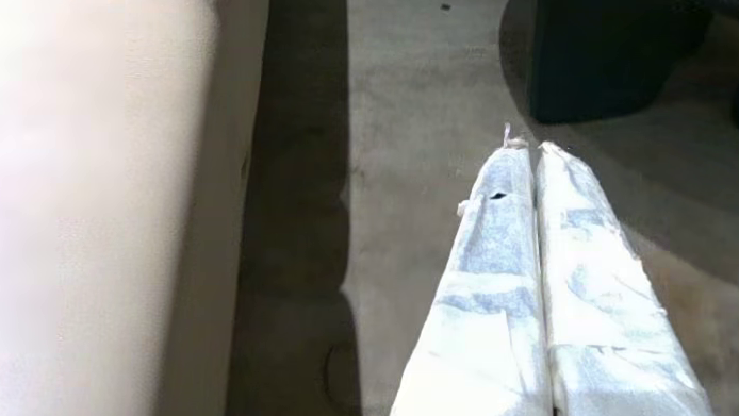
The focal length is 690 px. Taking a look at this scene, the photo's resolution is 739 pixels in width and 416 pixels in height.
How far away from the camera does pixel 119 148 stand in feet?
1.43

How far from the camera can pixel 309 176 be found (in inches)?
39.73

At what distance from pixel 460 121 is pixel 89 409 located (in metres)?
0.84

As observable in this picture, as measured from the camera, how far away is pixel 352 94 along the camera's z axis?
1127mm

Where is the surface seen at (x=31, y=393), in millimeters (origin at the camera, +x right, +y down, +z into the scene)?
(-147, 82, 326)

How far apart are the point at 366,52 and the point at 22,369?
0.94m

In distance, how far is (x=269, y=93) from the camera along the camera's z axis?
1.12 meters

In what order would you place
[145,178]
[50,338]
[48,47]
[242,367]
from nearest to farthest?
[50,338]
[145,178]
[48,47]
[242,367]

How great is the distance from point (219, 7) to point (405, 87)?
585 millimetres

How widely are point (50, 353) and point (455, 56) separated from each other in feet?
3.18

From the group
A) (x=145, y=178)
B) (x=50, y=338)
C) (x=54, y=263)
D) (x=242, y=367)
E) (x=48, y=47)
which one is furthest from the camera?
(x=242, y=367)

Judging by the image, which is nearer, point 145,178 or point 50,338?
point 50,338

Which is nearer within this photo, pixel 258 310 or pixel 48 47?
pixel 48 47

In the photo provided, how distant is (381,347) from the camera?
83.0 cm

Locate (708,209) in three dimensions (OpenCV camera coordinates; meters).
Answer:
(0.512, 0.002, 0.979)

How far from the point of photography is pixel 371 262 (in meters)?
0.91

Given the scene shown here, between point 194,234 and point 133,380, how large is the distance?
116 millimetres

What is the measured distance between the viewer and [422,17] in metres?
1.28

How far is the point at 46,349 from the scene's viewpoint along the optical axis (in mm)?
341

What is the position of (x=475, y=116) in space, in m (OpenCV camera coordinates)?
(0.174, -0.148, 1.101)

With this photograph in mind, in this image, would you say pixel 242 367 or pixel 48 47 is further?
pixel 242 367

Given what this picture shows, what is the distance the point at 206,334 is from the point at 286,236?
0.44m

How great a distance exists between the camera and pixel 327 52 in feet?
3.92
